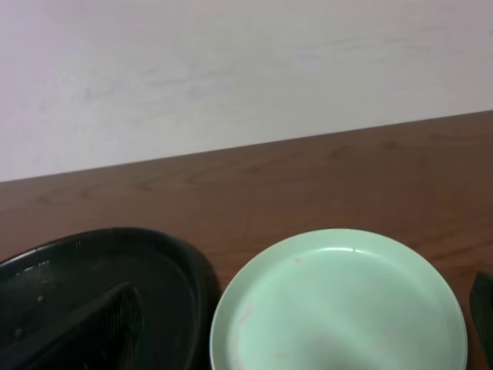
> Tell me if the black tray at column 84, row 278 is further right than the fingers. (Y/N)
N.
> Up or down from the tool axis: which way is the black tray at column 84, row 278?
Down.
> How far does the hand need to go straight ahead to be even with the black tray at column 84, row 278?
22.5 cm.
